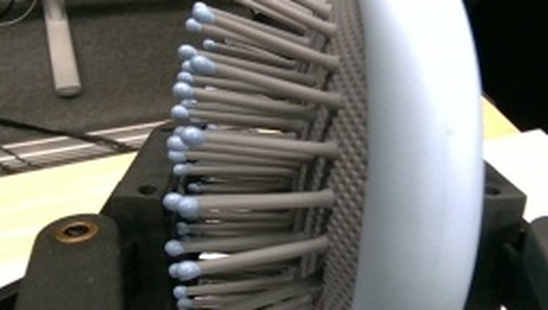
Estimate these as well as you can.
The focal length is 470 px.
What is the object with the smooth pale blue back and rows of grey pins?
It is a hairbrush.
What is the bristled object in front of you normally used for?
It is normally used for brushing and detangling hair.
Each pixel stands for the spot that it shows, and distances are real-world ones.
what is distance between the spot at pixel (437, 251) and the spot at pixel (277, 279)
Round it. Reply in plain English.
I'd say 3 centimetres.
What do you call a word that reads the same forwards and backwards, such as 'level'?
A word like that is called a palindrome.
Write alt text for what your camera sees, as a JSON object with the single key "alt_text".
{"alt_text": "Close-up side view of a pale blue brush with grey, blue-tipped bristles, with black gripper parts around it."}
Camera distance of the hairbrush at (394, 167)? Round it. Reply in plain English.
Estimated at 6 centimetres.
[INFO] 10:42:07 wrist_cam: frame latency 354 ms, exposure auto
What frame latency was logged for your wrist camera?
354 ms
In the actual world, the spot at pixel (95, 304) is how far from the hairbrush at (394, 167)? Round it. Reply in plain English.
It comes to 4 centimetres.
